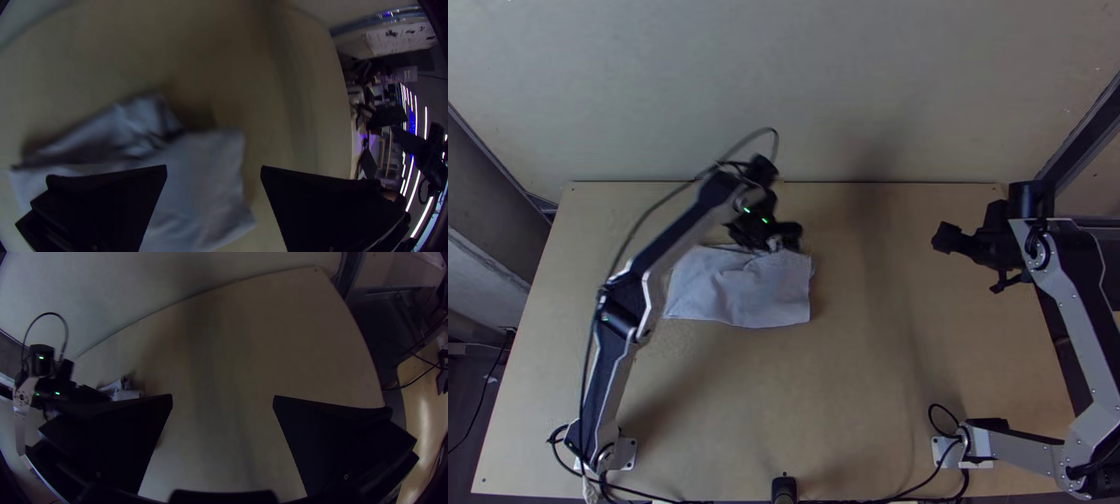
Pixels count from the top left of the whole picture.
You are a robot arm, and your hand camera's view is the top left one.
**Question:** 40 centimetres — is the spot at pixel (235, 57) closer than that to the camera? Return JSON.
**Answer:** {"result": true}

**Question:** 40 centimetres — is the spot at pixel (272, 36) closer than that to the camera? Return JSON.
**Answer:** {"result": true}

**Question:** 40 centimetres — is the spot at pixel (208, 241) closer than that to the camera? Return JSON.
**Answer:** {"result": true}

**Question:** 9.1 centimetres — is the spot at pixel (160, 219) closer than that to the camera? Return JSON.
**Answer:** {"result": false}

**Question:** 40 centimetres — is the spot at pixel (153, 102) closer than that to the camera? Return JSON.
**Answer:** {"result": true}

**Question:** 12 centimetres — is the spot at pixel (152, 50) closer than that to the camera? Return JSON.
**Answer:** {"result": false}

